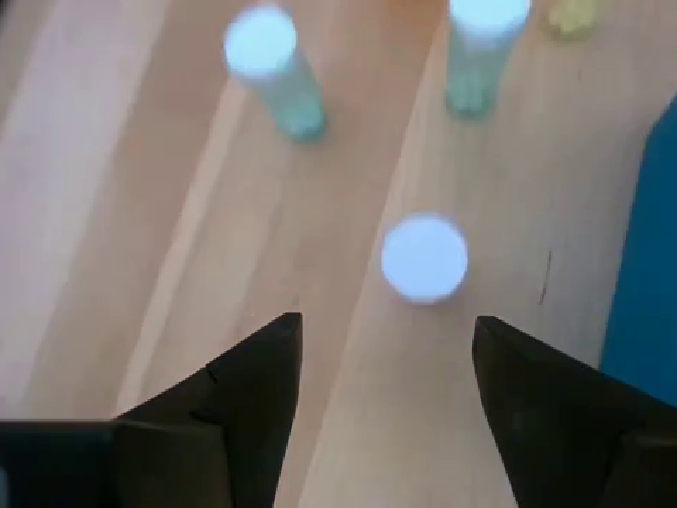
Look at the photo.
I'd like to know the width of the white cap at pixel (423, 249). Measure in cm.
3.1 cm

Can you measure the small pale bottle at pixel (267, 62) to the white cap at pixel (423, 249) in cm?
8.4 cm

